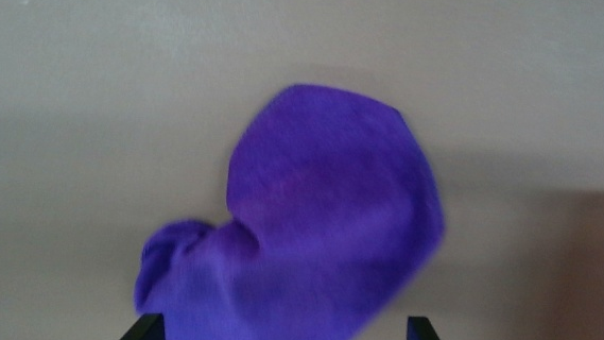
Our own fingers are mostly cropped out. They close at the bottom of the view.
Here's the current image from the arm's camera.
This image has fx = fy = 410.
Along where the gripper points, the separation between its tips and the cloth at (263, 295) is 78 mm.
To line the gripper up with the cloth at (263, 295), it needs to move 20 mm left.
